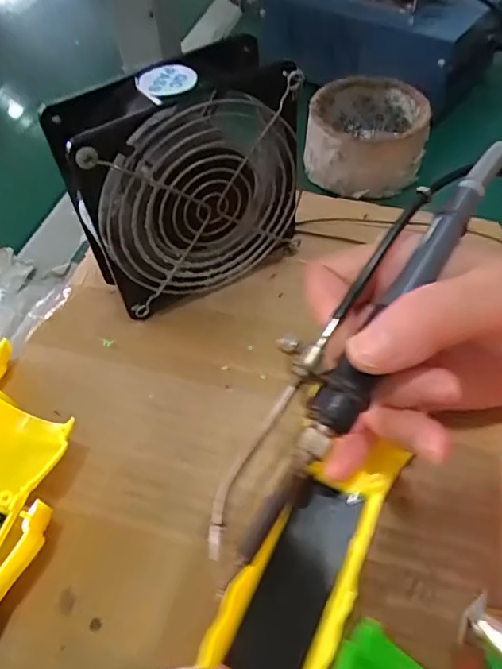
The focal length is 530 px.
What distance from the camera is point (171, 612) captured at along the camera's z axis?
22.2 centimetres

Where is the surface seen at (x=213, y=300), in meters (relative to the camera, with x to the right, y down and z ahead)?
(-0.023, -0.021, 0.327)

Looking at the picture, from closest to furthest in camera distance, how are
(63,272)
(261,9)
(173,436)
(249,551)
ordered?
(249,551)
(173,436)
(63,272)
(261,9)

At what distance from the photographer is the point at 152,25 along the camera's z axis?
43.2 centimetres

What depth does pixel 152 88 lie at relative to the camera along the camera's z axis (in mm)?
247

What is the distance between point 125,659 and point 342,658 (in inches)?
3.42

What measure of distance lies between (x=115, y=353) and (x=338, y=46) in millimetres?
324

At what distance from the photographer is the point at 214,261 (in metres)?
0.310

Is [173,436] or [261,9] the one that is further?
[261,9]

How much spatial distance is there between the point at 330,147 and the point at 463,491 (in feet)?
0.791

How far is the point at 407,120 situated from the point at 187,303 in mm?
229

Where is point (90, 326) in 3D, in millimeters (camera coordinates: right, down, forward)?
(-97, -5, 317)

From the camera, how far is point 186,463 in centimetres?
26.0

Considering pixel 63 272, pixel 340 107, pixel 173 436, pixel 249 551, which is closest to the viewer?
pixel 249 551

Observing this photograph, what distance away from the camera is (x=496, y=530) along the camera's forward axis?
237mm

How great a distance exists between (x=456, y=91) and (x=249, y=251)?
24.1 cm

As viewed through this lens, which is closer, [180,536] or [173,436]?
[180,536]

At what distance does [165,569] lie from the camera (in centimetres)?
23.1

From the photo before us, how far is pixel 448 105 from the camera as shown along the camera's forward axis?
42.7cm

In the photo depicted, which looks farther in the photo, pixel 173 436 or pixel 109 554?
pixel 173 436

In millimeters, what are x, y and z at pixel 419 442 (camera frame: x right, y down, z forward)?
(63, 41, 198)

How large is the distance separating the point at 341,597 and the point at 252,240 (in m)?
0.193

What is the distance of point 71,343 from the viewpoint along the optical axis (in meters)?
0.311
